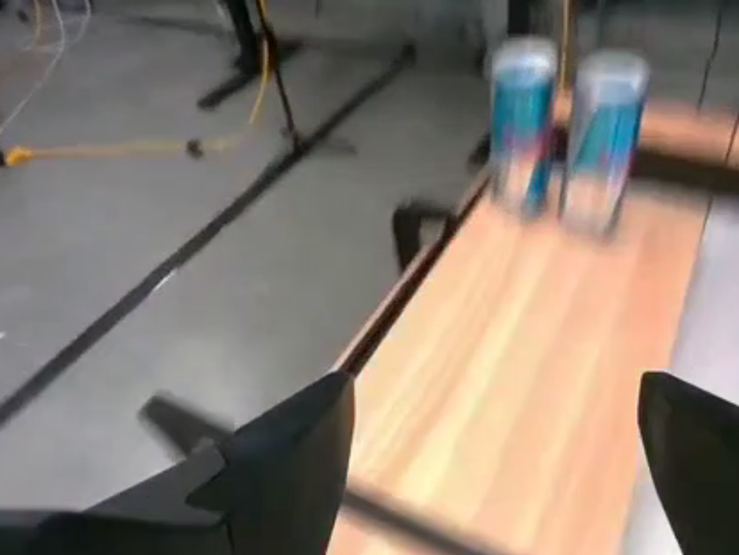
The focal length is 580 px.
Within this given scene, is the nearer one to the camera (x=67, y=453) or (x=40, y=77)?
(x=67, y=453)

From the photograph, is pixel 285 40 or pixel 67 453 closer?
pixel 67 453

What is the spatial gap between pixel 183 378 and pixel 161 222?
29.20 inches

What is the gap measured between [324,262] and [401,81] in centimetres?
123.8

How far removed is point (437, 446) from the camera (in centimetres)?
35.7

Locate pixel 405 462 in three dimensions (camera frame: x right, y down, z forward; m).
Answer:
(0.023, 0.114, 0.353)

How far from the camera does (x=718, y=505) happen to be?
74 millimetres

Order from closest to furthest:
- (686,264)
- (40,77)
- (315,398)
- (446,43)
(315,398)
(686,264)
(446,43)
(40,77)

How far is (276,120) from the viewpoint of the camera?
8.438ft

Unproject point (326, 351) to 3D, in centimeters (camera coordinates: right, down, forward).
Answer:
(-11.1, 20.3, 159.9)

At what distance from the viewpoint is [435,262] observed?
20.48 inches

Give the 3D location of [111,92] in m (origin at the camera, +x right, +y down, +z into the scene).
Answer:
(-1.224, -0.888, 2.963)

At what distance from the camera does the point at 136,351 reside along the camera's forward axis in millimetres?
1708

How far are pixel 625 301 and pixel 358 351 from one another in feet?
0.690

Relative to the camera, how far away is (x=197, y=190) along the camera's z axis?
7.399ft

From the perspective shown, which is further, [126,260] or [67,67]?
[67,67]

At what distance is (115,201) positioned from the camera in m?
2.273

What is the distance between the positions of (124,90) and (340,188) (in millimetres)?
1465

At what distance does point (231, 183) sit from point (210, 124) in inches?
19.37

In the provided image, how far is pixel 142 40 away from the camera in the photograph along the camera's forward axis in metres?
3.424

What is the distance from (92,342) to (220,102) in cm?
140.6

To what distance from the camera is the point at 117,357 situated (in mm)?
1703

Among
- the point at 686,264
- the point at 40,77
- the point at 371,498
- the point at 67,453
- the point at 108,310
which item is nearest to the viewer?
the point at 371,498
